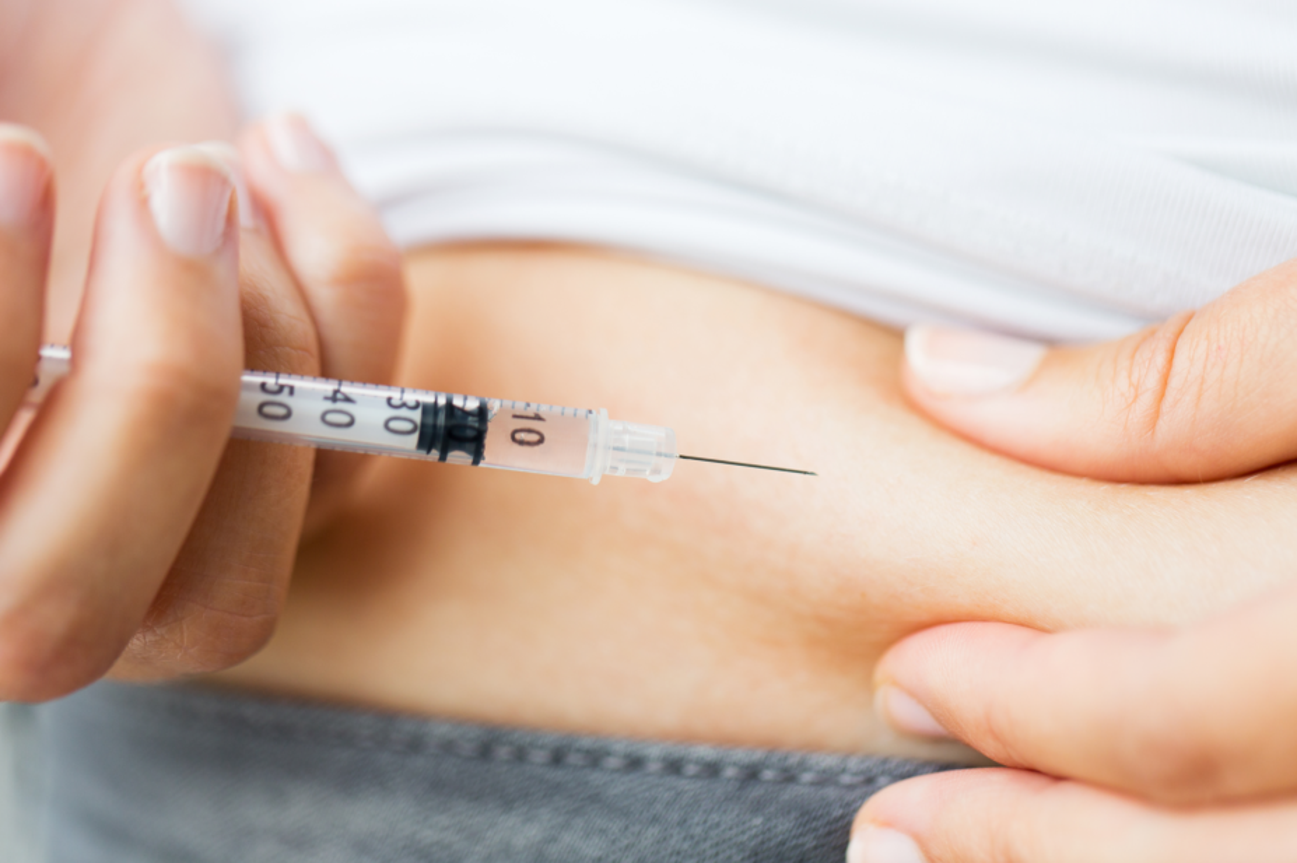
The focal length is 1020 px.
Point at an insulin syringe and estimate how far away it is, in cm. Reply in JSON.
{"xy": [435, 424], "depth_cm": 8.7}
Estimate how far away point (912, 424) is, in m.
0.09
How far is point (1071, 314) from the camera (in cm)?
9.5
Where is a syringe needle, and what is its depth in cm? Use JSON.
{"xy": [747, 465], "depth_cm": 9.1}
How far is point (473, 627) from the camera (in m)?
0.10
